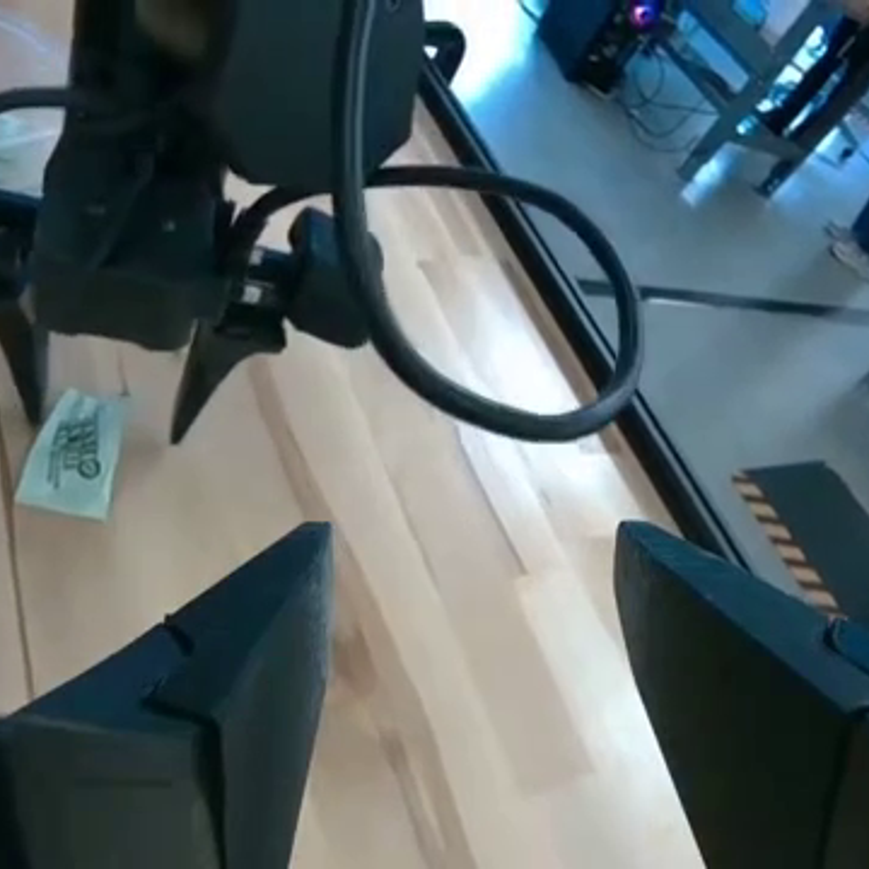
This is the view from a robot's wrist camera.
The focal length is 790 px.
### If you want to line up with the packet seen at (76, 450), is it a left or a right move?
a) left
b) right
a

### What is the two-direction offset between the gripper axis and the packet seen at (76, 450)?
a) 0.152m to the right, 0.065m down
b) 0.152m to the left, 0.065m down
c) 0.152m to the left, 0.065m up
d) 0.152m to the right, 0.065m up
b

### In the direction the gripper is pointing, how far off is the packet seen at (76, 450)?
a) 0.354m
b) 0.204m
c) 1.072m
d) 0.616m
b

